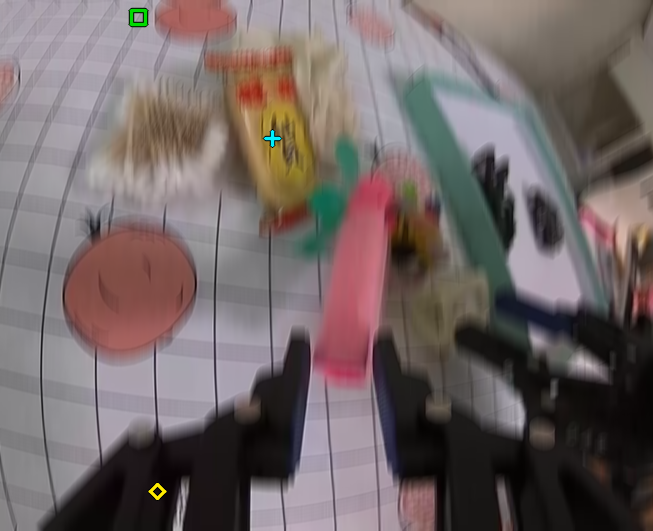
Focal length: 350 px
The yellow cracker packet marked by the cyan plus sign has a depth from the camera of 162 mm.
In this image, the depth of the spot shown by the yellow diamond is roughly 56 mm.
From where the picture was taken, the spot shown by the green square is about 183 mm away.
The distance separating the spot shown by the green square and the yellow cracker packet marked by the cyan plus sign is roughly 173 mm.
